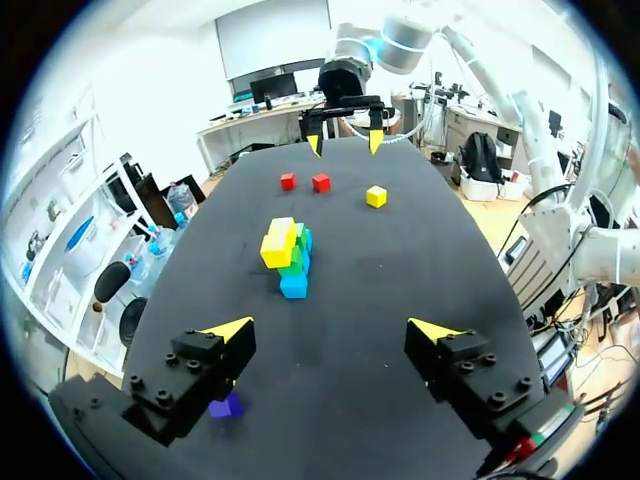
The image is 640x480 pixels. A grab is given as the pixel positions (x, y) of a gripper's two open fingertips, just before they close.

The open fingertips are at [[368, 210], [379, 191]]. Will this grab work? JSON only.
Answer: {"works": true}

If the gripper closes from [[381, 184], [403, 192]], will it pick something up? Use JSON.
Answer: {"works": false, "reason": "misses"}

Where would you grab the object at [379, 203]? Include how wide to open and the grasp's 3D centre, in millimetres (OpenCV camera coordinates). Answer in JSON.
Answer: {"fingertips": [[362, 198], [391, 202]], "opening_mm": 62, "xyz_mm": [98, -92, 426]}

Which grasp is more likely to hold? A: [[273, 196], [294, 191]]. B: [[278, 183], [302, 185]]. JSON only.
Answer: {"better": "B", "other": "misses"}

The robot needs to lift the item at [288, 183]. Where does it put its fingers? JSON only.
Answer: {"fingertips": [[279, 186], [299, 183]]}

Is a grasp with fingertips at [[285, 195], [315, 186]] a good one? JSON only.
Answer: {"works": false, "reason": "finger_hits_object"}

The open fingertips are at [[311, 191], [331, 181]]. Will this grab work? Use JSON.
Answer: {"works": true}

